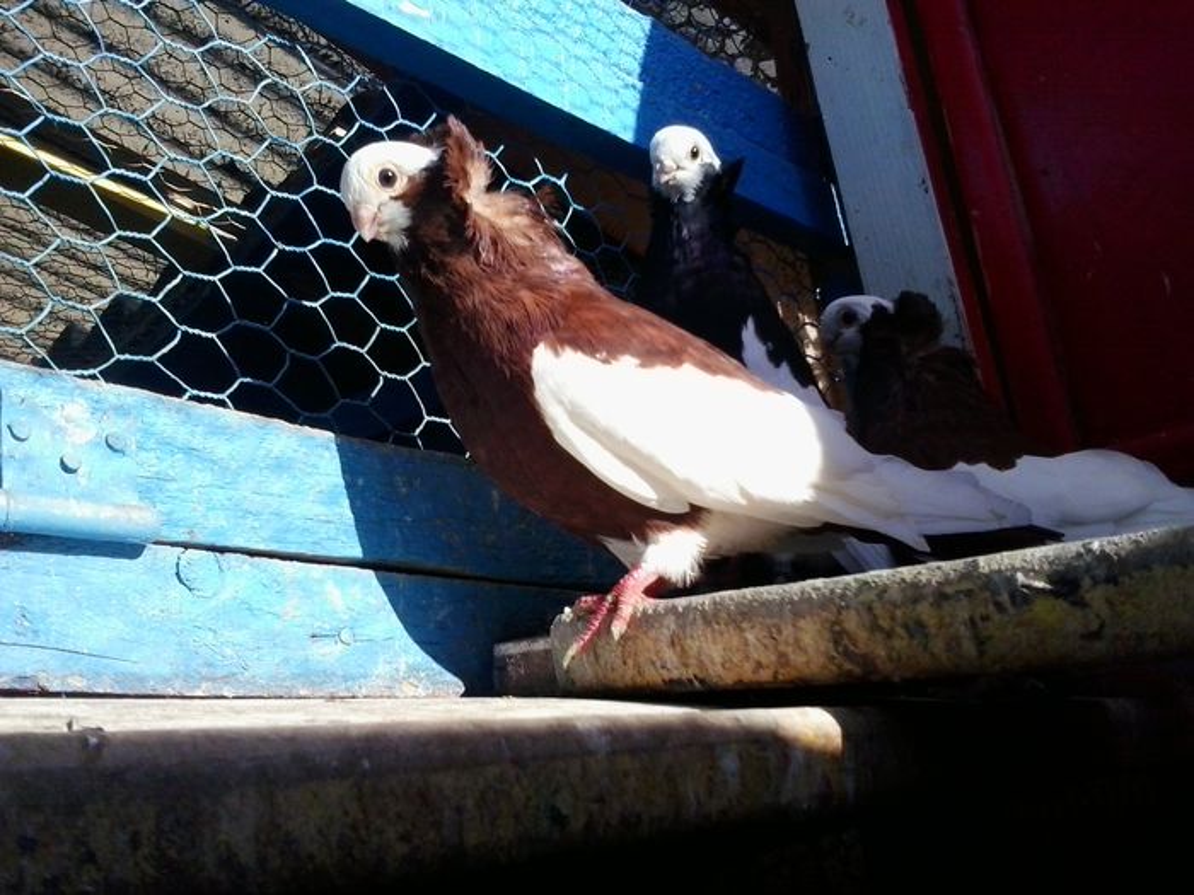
Query: Compute the depth of the brown and white pigeon @ x=623, y=394 in camera coordinates.
[A] 51.1 centimetres
[B] 75.3 centimetres
[C] 110.8 centimetres
Result: [B]
Query: Work out how long the brown and white pigeon @ x=623, y=394 is.
[A] 32.0 centimetres
[B] 46.2 centimetres
Result: [A]
